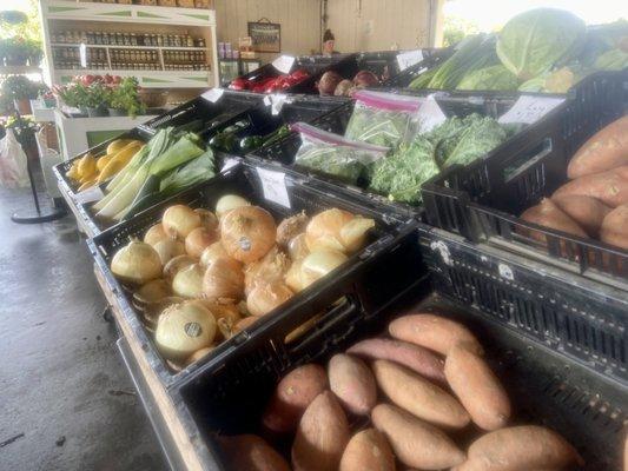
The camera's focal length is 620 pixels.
true width of the yellow onion at (337, 231) - 8 centimetres
length of the yellow onion at (337, 231) - 12 centimetres
the sweet potato at (433, 332) width, estimated - 5 centimetres
